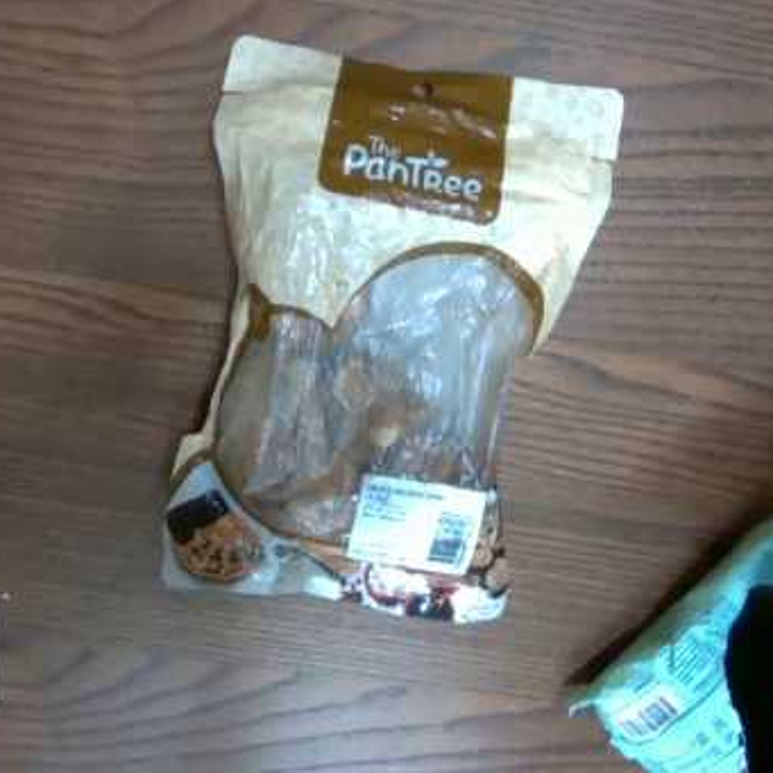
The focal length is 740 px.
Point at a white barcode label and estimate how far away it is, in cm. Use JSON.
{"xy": [653, 712], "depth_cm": 32.1}
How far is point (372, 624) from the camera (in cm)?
33.2
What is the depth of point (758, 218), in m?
0.316
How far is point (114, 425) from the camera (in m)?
0.317
